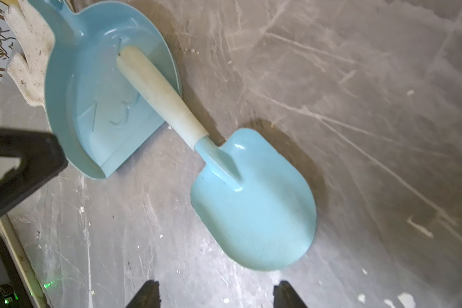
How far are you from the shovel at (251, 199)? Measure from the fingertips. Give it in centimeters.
roughly 8.0 cm
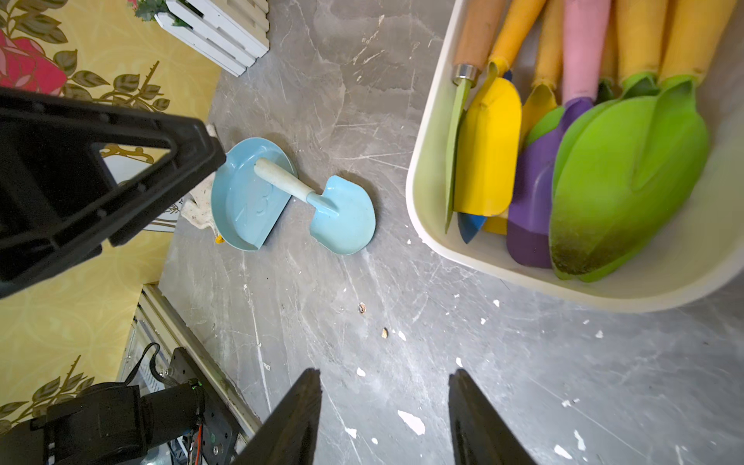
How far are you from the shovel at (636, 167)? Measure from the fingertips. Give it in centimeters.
roughly 16.7 cm
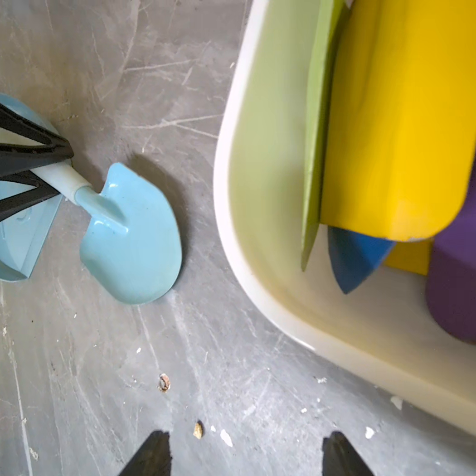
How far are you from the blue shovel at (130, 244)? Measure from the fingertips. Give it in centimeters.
roughly 15.4 cm
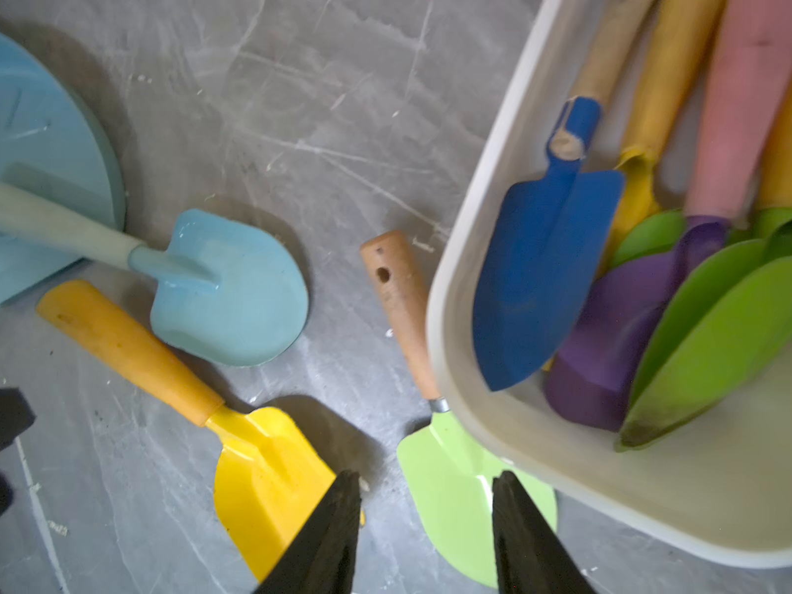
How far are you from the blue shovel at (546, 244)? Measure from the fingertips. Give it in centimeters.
roughly 10.2 cm
